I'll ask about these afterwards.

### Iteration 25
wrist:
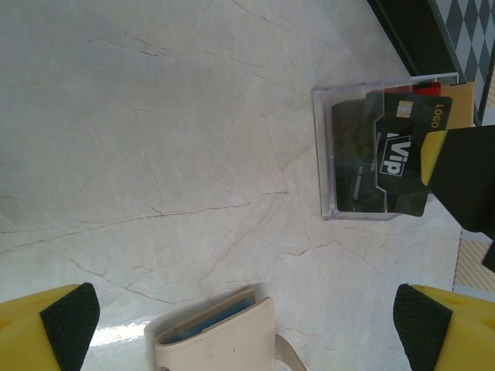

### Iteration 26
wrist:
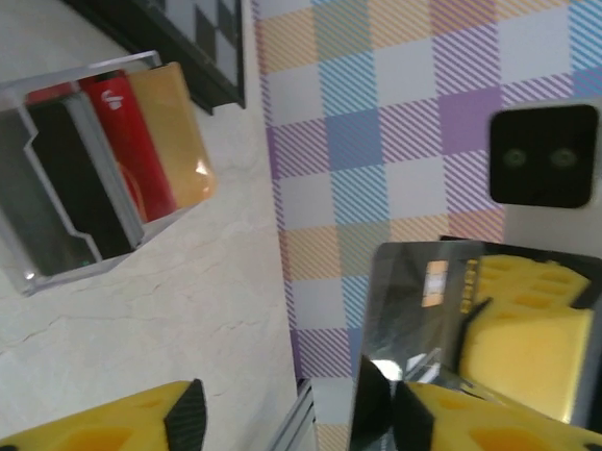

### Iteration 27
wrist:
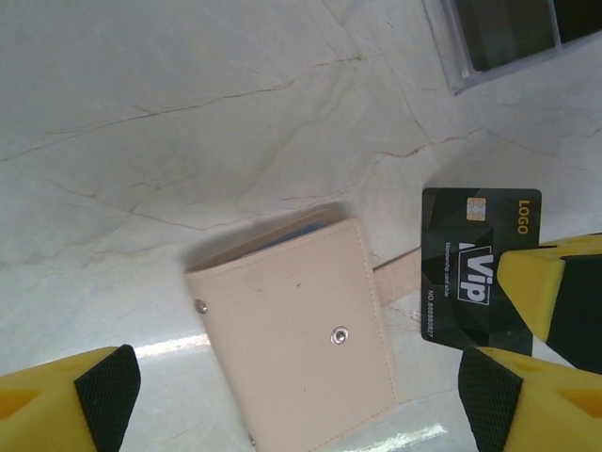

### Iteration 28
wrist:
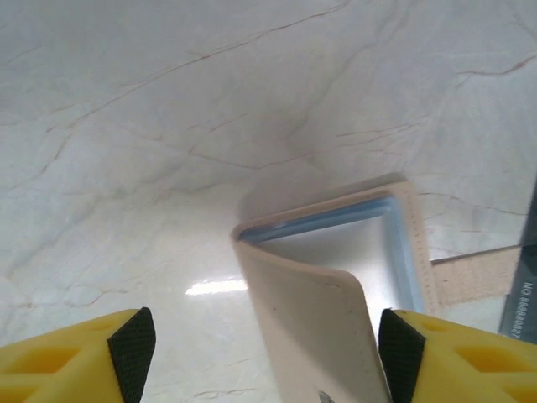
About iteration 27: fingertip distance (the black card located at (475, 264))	124 millimetres
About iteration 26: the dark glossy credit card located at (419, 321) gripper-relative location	31 millimetres to the right; 10 millimetres up; 18 millimetres forward
